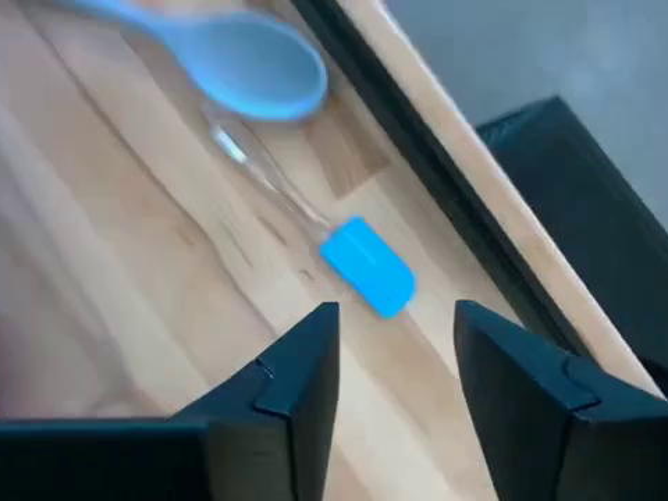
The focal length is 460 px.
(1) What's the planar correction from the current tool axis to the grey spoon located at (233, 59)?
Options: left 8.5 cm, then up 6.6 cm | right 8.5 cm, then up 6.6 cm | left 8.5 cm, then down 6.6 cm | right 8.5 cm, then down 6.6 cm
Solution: left 8.5 cm, then up 6.6 cm
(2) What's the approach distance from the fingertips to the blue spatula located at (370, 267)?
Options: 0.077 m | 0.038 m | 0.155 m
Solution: 0.155 m
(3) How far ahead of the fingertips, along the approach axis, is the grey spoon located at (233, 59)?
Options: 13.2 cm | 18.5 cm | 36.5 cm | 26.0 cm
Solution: 18.5 cm
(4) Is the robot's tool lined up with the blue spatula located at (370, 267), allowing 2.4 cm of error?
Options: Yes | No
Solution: No
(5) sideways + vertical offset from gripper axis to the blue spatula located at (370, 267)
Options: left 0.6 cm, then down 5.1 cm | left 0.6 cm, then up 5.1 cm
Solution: left 0.6 cm, then down 5.1 cm
